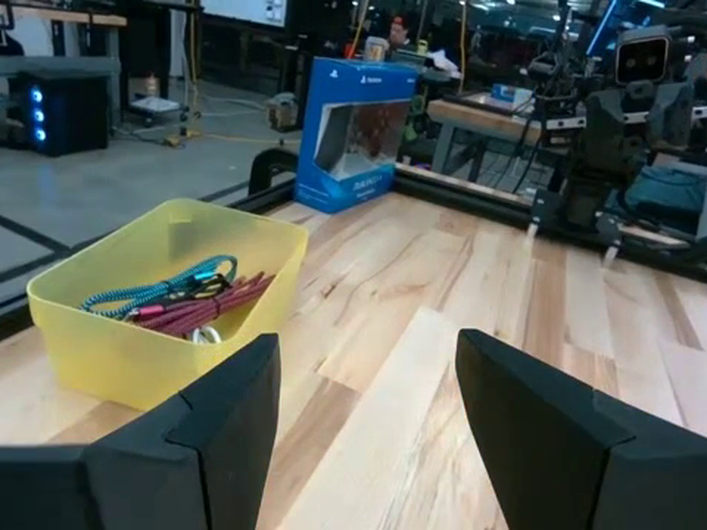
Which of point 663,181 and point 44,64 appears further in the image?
point 44,64

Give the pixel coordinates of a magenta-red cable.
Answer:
(209, 301)

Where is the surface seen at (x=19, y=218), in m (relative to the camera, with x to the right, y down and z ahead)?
(-1.559, -0.217, 2.121)

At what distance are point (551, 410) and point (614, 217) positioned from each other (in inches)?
29.96

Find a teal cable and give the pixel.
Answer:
(165, 287)

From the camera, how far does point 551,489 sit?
72mm

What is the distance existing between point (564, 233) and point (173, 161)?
3.039 meters

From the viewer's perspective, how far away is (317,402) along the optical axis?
0.313 metres

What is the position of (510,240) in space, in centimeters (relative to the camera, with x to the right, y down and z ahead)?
(21.3, -3.3, 66.6)

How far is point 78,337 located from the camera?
0.838 feet

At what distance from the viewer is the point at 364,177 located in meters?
0.667

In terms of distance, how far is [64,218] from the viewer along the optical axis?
220.8 centimetres

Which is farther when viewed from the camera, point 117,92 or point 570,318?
point 117,92

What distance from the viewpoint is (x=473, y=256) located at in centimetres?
58.8

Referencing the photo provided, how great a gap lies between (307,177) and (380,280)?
20.9 centimetres

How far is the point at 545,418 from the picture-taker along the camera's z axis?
72 millimetres

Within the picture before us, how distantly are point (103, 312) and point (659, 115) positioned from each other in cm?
52.1

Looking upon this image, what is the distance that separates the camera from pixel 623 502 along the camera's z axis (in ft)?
0.188

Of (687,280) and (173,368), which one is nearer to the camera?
(173,368)
